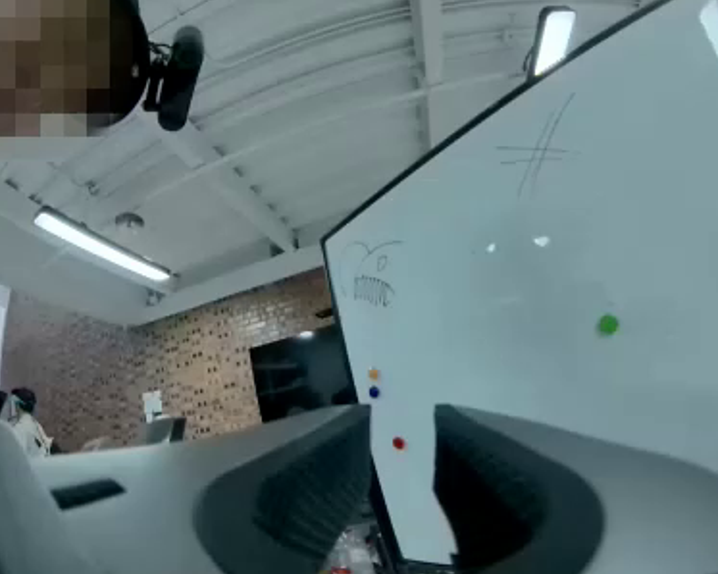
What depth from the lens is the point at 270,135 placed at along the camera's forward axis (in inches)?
71.39

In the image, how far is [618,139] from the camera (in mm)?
325

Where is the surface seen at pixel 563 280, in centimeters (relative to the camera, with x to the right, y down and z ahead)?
(32.4, -0.5, 39.7)

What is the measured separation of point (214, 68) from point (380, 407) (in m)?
1.79

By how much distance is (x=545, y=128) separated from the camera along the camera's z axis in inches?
16.50

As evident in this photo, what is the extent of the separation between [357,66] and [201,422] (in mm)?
3299

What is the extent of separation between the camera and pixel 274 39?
121.1cm

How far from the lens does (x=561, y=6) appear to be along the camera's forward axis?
0.78 metres

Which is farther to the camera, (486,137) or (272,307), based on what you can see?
(272,307)

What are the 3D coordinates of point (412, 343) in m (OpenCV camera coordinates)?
(0.112, 0.122, 0.609)

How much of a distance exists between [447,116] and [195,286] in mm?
3055

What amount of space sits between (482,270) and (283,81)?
164.6cm

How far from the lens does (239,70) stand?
1.34m

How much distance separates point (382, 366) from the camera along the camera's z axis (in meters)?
0.67

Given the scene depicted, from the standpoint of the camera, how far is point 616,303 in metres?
0.33

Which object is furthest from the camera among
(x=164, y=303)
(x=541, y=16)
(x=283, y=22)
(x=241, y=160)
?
(x=164, y=303)

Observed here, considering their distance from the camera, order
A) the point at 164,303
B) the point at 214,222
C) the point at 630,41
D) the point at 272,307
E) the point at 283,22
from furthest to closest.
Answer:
the point at 164,303
the point at 272,307
the point at 214,222
the point at 283,22
the point at 630,41

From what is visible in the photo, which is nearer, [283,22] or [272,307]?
[283,22]

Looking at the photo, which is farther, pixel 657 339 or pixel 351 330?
pixel 351 330

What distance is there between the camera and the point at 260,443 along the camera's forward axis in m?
0.08

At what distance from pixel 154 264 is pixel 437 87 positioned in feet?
8.13

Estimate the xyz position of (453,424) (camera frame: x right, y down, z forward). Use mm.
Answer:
(32, 49, 95)

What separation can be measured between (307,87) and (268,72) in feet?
0.81
